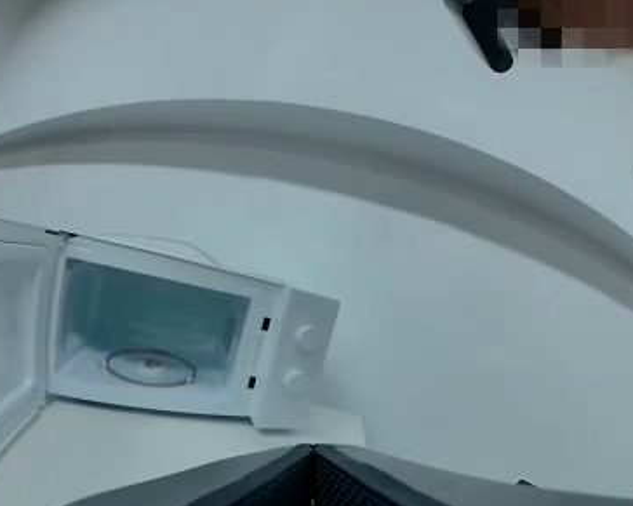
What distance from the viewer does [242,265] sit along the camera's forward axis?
761 millimetres

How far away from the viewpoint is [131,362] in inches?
16.15

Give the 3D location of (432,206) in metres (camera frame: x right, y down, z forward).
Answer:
(0.332, -0.145, 0.745)

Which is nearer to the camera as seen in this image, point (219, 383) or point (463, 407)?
point (219, 383)

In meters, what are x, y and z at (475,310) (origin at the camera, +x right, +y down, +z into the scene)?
(0.459, 0.147, 0.677)

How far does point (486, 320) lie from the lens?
668mm

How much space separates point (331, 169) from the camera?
79.2 centimetres

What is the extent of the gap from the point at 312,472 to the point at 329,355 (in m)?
0.640

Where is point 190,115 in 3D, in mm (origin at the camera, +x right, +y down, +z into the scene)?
(-397, -462, 798)

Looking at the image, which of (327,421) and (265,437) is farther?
(327,421)

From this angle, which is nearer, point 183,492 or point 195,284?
point 183,492

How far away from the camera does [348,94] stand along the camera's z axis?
658mm

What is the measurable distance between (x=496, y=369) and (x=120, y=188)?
1.415 metres

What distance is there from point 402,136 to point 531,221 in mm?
482

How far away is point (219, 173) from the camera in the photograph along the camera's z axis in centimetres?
83.0

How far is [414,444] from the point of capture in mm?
609

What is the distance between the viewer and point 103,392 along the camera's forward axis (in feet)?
0.961

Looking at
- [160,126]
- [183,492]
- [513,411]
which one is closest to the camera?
[183,492]

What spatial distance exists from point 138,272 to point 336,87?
25.15 inches

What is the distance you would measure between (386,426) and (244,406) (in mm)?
479

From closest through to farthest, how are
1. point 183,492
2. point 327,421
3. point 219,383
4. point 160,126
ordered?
point 183,492, point 219,383, point 327,421, point 160,126

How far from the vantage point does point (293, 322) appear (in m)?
0.401

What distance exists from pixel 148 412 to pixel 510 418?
957 millimetres
